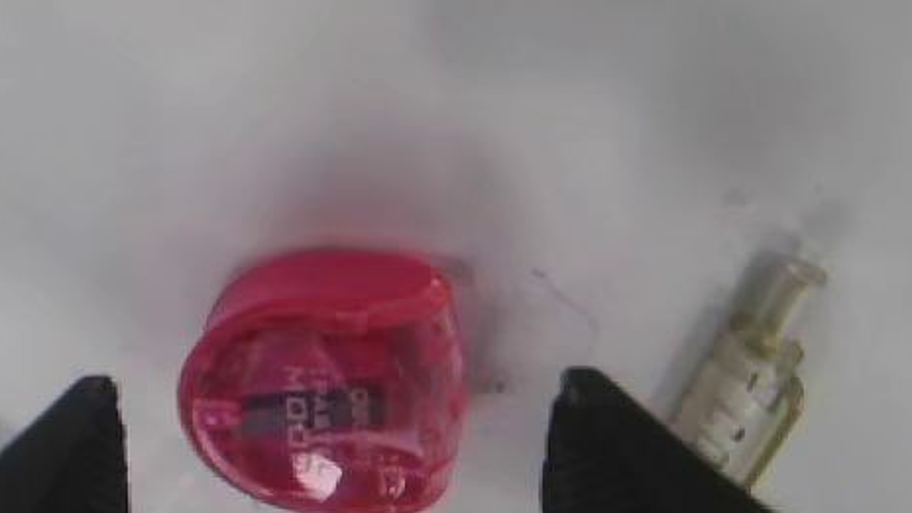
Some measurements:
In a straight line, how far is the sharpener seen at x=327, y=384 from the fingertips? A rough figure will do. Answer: 12 mm
